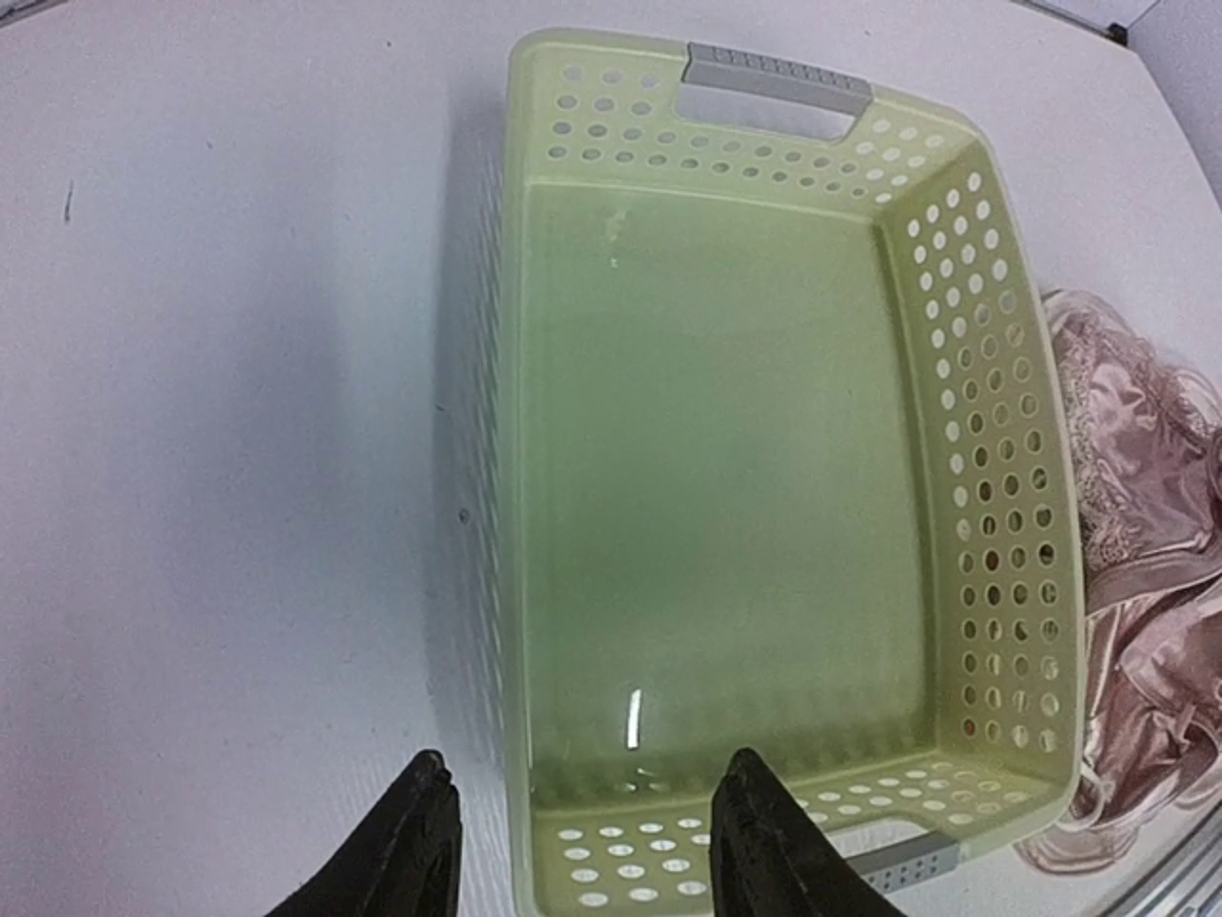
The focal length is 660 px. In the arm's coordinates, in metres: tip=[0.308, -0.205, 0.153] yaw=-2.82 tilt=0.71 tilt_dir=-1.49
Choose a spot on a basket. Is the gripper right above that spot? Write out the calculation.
Basket: pixel (791, 526)
Where the gripper would land: (513, 683)
Offset right in the picture ~ 0.114 m
Offset up in the picture ~ 0.061 m
Picture right, in the arm's axes = (cos(yaw), sin(yaw)) = (cos(-2.82), sin(-2.82)) = (-0.949, -0.316)
Picture up, in the arm's axes = (-sin(yaw), cos(yaw)) = (0.316, -0.949)
Move = offset right * picture right + offset up * picture up = 0.114 * (-0.949, -0.316) + 0.061 * (0.316, -0.949) = (-0.089, -0.094) m
Target = tip + move = (0.308, -0.205) + (-0.089, -0.094) = (0.219, -0.299) m
Distance to move = sqrt((-0.089)**2 + (-0.094)**2) = 0.129 m
Lined up (within 0.02 m)? 0.129 >= 0.02, so no
